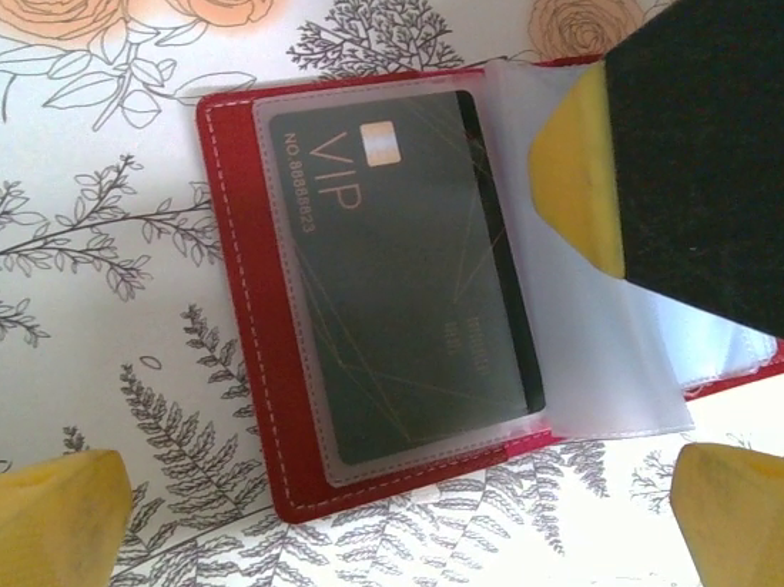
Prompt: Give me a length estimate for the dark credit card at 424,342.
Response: roughly 8.5 centimeters

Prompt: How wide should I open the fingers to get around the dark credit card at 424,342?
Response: roughly 5.3 centimeters

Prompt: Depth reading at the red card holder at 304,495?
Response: roughly 12.8 centimeters

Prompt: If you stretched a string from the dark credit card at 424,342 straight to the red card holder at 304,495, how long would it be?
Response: roughly 4.5 centimeters

